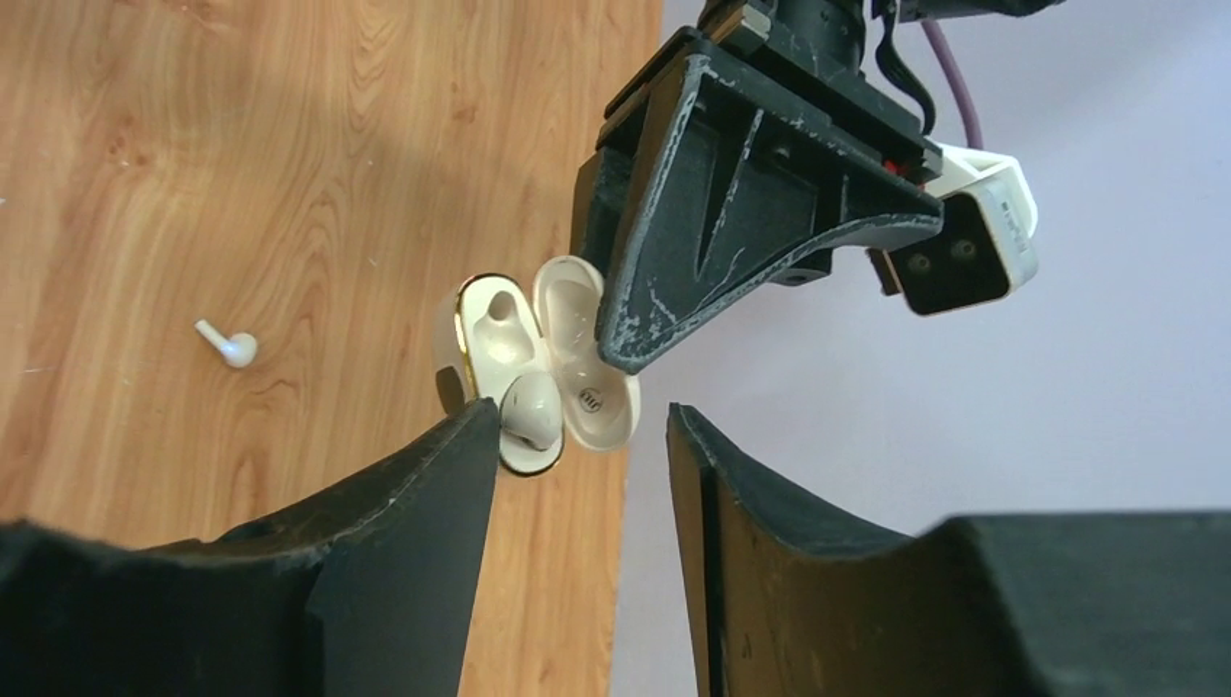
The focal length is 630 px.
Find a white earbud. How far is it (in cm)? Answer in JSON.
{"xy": [532, 410], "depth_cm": 15.8}
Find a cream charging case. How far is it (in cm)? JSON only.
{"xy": [505, 334], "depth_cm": 16.2}
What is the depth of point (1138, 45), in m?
0.426
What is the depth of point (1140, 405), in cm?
38.5
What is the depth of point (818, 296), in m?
0.527
